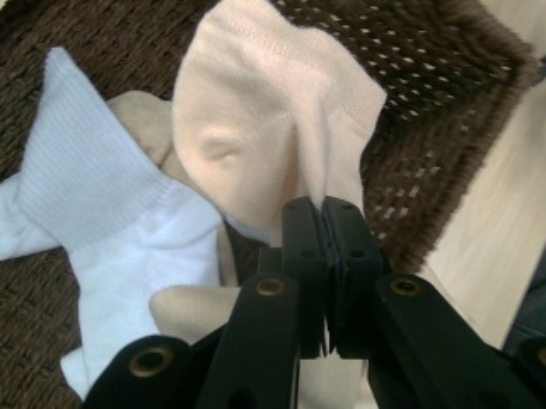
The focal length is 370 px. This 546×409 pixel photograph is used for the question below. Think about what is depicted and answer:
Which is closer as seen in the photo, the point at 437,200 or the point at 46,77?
the point at 437,200

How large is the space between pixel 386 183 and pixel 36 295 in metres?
0.216

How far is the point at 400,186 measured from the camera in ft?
0.682

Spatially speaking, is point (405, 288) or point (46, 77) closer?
point (405, 288)

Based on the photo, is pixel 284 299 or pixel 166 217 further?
pixel 166 217

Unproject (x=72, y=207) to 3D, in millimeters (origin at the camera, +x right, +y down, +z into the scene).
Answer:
(-109, 1, 203)

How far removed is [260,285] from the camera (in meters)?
0.073

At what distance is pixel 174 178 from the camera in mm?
218

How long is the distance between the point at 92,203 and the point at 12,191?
43 mm

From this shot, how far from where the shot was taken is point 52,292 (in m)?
0.217

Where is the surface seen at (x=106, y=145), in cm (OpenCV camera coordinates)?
(-8.9, -3.2, 20.1)

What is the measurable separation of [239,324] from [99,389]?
0.072 ft

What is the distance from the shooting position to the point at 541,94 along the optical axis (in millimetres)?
337

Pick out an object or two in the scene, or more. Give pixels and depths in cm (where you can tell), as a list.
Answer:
- white sock (106, 222): 21.1 cm
- beige sock (180, 307)
- peach sock (270, 109)

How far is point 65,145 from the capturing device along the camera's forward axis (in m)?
0.197

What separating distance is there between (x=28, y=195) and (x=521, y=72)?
25.6cm

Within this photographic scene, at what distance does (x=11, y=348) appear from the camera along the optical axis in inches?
8.22

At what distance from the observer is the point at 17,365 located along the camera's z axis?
209 millimetres
